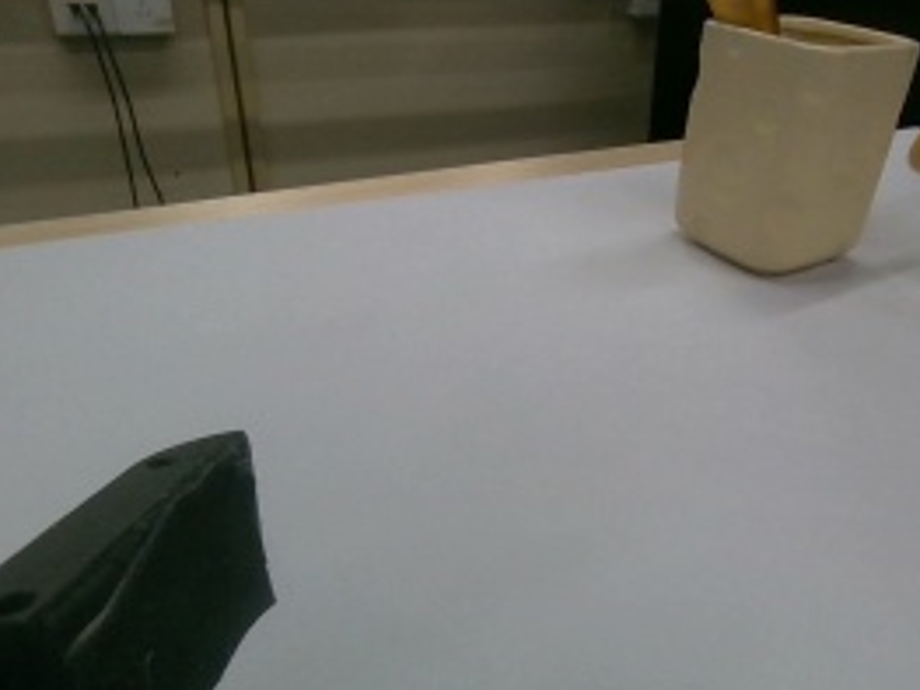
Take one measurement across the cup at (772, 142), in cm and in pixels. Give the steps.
Real size ≈ 9.6 cm
Edges: (686, 127), (882, 162)
Apparent size = √((882 - 686)² + (162 - 127)²) = 199 px
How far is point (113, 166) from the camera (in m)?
1.30
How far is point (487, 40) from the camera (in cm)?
158.4
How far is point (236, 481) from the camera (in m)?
0.09
